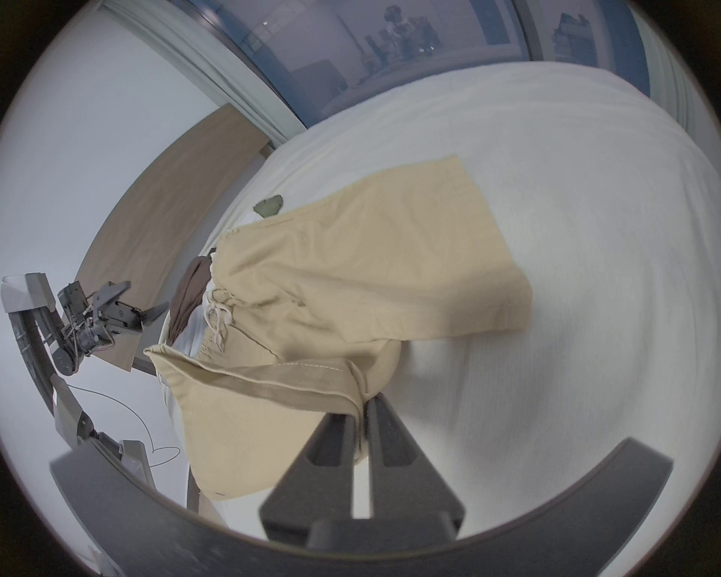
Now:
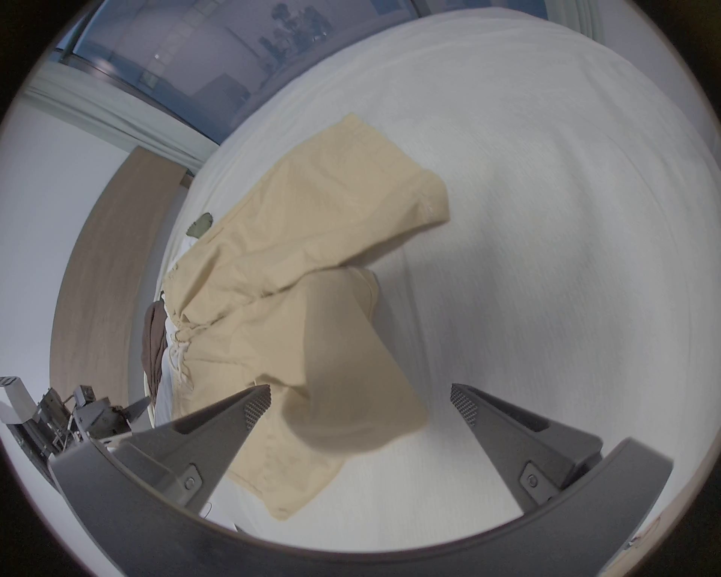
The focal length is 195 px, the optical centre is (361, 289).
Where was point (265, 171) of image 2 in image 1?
[350, 180]
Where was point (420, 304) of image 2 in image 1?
[465, 400]
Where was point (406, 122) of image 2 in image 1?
[510, 193]
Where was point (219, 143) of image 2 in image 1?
[307, 126]
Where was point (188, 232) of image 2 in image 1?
[256, 208]
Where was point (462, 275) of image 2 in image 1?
[512, 390]
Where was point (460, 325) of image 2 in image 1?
[491, 432]
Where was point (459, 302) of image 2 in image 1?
[498, 413]
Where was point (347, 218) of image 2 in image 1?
[424, 278]
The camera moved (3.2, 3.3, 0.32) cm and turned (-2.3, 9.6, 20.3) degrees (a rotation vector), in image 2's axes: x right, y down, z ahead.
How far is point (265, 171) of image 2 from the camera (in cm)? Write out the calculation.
Match in image 1: (350, 180)
Lens distortion: too large to triangulate
Depth by eye ~ 28.7 cm
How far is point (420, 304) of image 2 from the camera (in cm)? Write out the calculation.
Match in image 1: (465, 400)
Lens distortion: too large to triangulate
Depth by eye ~ 11.7 cm
